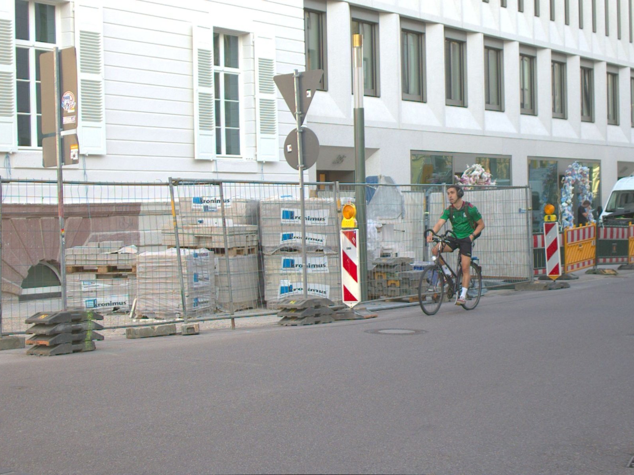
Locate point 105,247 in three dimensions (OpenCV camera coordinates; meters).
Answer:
(-3.23, 0.15, 20.70)

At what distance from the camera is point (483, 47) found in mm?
39411

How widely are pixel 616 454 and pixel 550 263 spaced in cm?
1901

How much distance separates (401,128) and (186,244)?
1458 centimetres

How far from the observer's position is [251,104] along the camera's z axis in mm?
28910

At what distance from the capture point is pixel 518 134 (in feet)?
134

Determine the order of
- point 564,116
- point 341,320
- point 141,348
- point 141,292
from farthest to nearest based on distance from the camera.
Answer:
point 564,116, point 141,292, point 341,320, point 141,348

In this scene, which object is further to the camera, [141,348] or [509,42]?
[509,42]

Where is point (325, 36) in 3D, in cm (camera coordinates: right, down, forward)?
(21, -486, 3295)

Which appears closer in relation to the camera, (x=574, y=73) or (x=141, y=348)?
(x=141, y=348)

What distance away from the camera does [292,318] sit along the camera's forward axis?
776 inches

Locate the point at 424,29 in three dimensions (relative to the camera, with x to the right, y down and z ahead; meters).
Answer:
(2.88, -5.56, 36.54)

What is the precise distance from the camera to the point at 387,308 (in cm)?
2120

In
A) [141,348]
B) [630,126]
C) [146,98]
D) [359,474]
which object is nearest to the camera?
[359,474]

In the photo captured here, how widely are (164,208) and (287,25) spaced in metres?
5.94

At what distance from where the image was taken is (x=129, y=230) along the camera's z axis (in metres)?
25.1

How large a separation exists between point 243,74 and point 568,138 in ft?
60.5

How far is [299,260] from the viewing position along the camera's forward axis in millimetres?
21326

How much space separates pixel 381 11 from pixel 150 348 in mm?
20660

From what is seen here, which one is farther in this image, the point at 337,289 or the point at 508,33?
the point at 508,33

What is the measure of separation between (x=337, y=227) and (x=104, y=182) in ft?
17.4

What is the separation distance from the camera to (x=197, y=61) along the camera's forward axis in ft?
88.1

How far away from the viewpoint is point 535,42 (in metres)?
42.6
